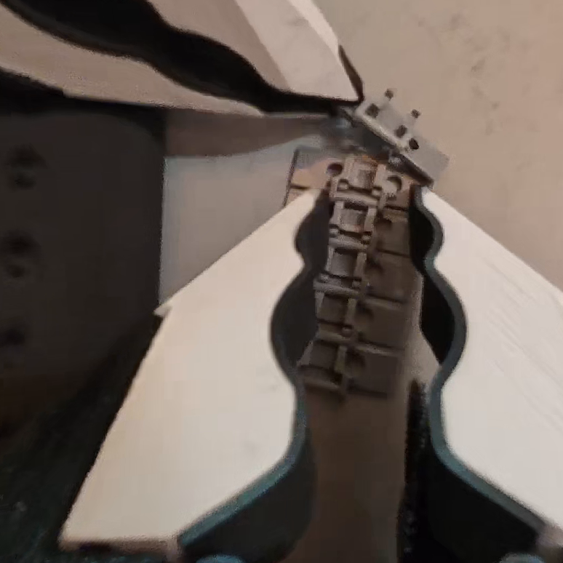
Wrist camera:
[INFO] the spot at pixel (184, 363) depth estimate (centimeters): 8.9
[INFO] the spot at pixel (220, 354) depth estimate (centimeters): 9.0
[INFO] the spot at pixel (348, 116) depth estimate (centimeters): 15.3
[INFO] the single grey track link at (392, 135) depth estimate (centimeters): 14.9
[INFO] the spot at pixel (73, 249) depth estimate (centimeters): 15.1
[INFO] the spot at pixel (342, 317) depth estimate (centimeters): 15.5
